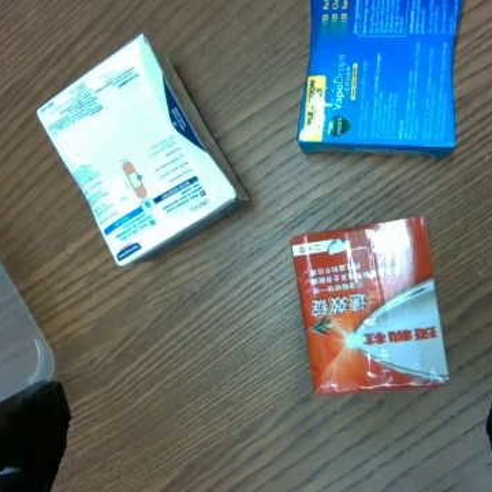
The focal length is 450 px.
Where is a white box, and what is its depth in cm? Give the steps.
Location: (126, 129)
Edges: (90, 71), (185, 234)
Size in pixels = √((185 - 90)² + (234 - 71)²) = 189 px
Physical size ≈ 11.1 cm
Distance = focal length × physical size / size in pixels = 450 × 11.1 / 189 = 26.4 cm
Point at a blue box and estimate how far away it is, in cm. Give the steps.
Location: (377, 108)
Edges: (308, 73), (451, 78)
Size in pixels = √((451 - 308)² + (78 - 73)²) = 143 px
Physical size ≈ 7.3 cm
Distance = focal length × physical size / size in pixels = 450 × 7.3 / 143 = 23.0 cm
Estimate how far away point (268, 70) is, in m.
0.274
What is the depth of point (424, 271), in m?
0.227
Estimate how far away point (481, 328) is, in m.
0.249
